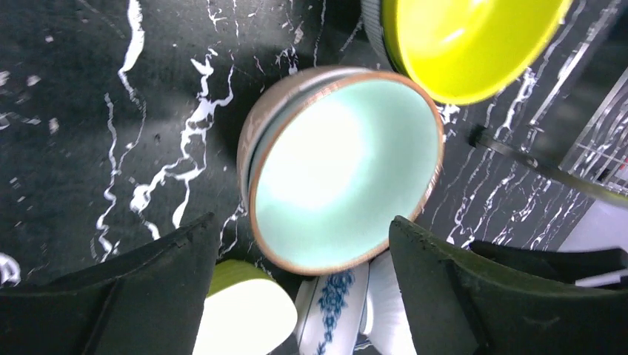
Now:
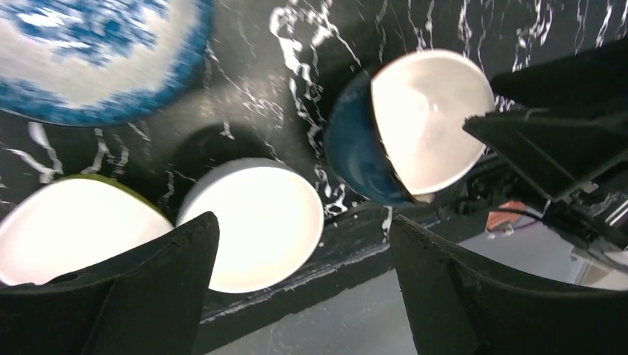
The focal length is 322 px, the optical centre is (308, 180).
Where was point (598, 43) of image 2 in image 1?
[547, 227]
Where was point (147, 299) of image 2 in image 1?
on the gripper
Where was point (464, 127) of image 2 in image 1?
hidden
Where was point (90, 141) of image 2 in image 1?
[214, 229]
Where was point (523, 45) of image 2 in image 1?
[512, 220]
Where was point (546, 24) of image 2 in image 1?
[529, 210]
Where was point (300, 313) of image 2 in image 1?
out of view
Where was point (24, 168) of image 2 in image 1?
[145, 240]
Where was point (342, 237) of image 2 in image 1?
hidden
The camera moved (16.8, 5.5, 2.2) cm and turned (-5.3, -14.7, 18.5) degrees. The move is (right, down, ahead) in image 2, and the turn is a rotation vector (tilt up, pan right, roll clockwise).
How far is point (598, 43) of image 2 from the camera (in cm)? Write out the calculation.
Match in image 1: (547, 227)
Lens distortion: small
Corrected for the turn = (547, 227) rotated by (5.3, 14.7, -18.5) degrees = (708, 90)
Parallax in x = 708 - 598 = 110 px
Pixels from centre = 708 - 308 = 400 px
Depth = (focal length · move right - pixels from centre · move ahead) / parallax = (322 · 16.8 - 400 · 2.2) / 110 = (5409.6 - 880) / 110 = 4529.6 / 110 = 41.2 cm
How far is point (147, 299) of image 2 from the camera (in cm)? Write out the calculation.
Match in image 1: it moves with the camera, so can't triangulate
Estimated depth ≈ 8.2 cm
